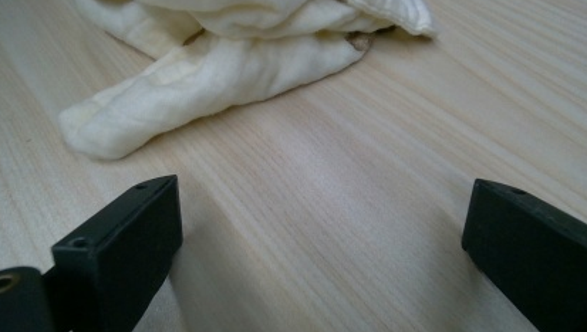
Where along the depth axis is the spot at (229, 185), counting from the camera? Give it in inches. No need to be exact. 4 inches.
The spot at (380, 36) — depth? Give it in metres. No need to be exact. 0.14 metres.
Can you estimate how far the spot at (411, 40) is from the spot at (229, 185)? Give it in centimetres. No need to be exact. 11 centimetres.
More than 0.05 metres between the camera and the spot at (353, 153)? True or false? True.
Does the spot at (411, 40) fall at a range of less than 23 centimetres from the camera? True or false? True.
